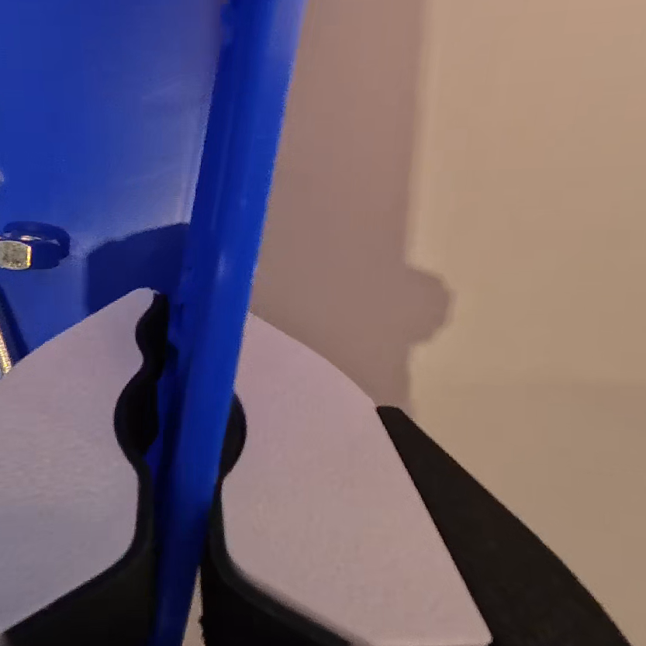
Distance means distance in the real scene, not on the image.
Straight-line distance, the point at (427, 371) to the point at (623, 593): 88 millimeters.
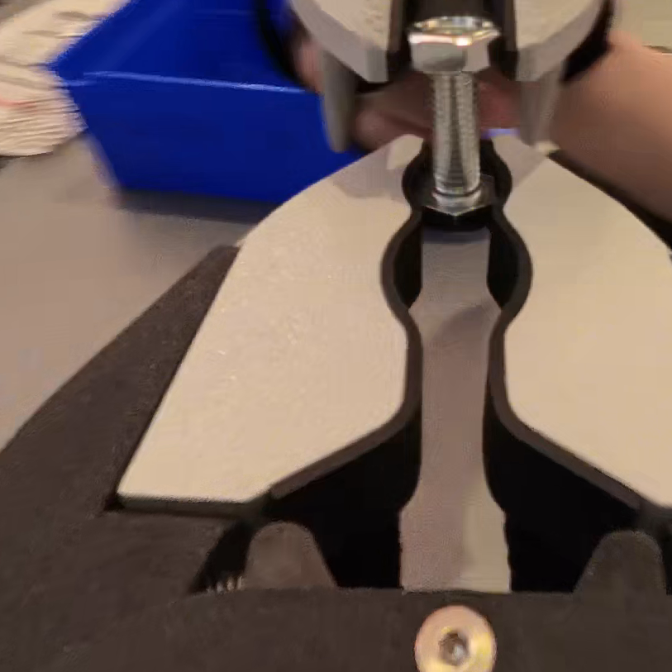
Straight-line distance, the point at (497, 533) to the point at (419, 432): 260 millimeters.
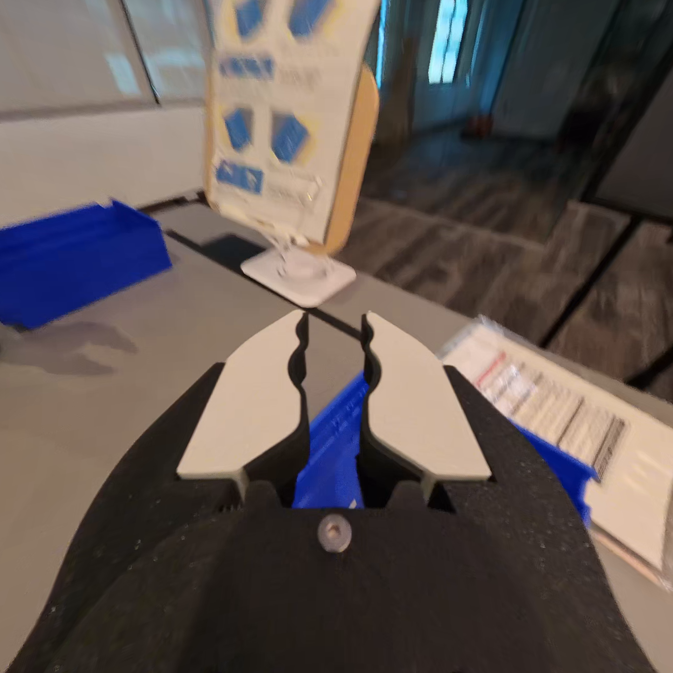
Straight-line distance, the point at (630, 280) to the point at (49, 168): 4262 millimeters.
